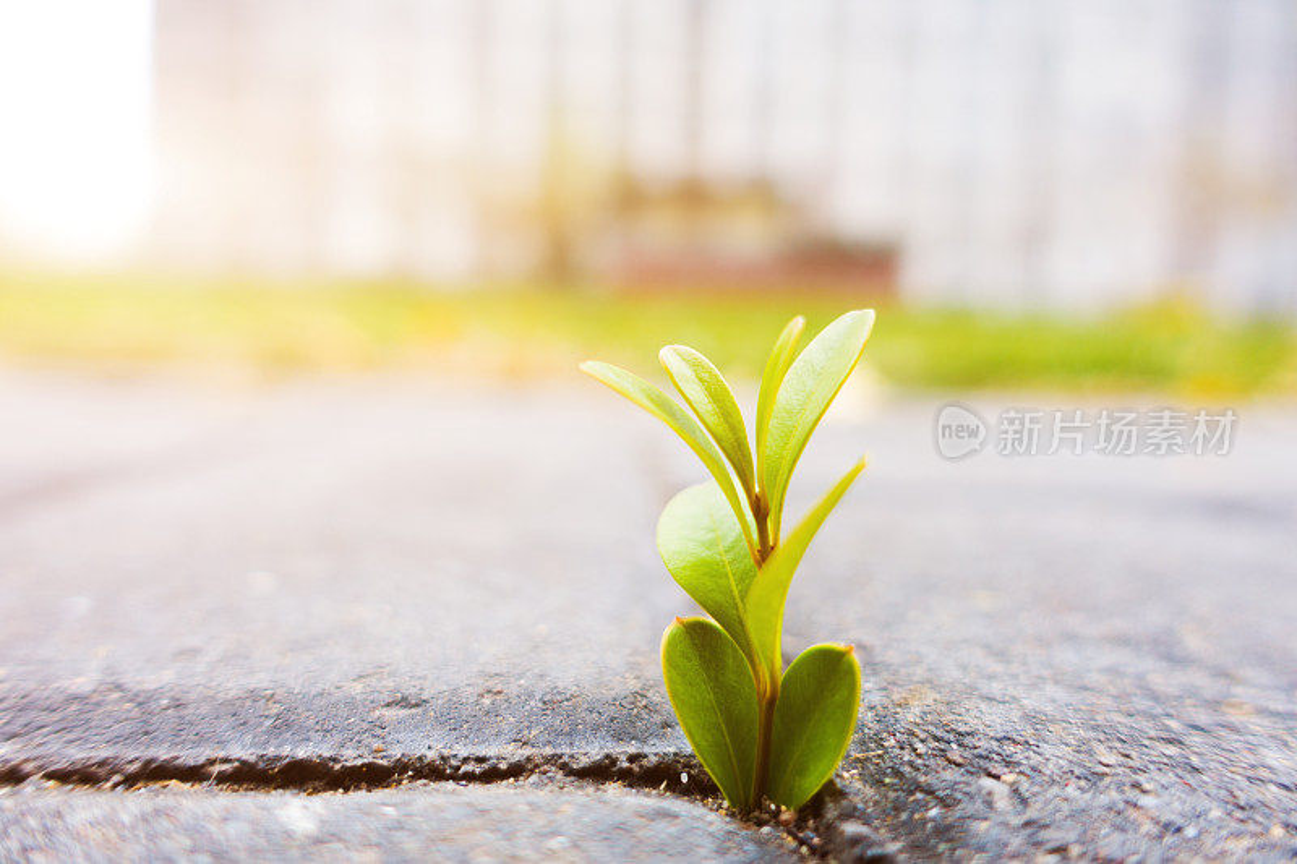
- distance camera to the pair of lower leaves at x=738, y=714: 137 mm.
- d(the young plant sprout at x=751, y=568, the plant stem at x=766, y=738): 23 mm.
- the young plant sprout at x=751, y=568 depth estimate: 133 mm.
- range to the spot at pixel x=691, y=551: 133 mm.
